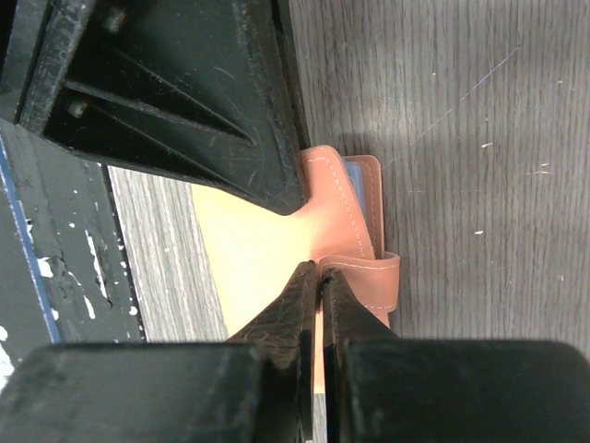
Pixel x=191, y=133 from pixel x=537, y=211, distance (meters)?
0.128 m
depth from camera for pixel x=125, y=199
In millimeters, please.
205 mm
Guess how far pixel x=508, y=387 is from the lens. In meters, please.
0.030 m
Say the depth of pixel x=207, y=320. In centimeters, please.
21.0 cm
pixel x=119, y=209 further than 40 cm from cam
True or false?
False
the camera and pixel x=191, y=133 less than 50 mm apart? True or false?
False
